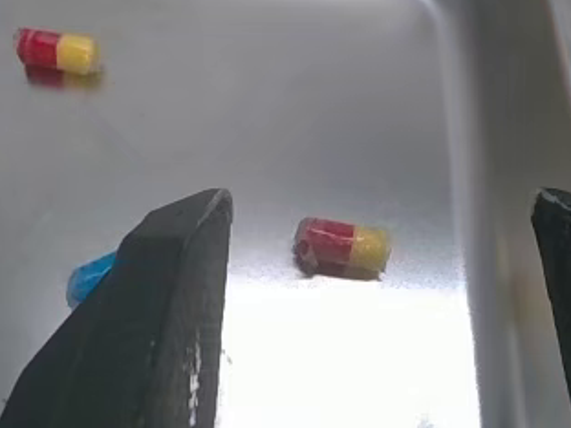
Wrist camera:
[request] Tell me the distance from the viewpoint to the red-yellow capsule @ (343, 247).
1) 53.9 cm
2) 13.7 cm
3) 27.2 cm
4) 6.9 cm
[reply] 2)
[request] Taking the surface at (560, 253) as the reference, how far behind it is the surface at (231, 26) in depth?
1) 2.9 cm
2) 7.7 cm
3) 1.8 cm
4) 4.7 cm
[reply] 2)
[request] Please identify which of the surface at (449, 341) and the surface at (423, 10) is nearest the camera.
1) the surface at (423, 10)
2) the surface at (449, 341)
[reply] 2)
